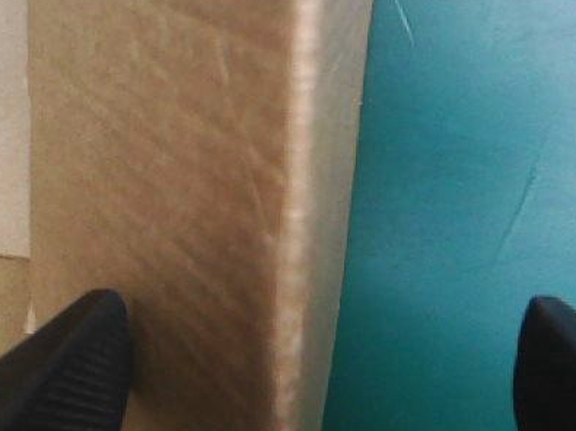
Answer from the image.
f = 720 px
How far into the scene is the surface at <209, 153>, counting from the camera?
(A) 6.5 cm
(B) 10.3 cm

(B) 10.3 cm

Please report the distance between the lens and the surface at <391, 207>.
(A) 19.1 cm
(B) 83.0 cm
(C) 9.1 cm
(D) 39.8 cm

(A) 19.1 cm

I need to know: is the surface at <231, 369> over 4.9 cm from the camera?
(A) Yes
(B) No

(A) Yes

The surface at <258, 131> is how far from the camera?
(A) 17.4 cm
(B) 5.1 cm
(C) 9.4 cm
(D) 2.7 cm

(C) 9.4 cm

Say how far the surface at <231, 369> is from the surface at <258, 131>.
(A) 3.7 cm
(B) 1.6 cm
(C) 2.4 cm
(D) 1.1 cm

(A) 3.7 cm

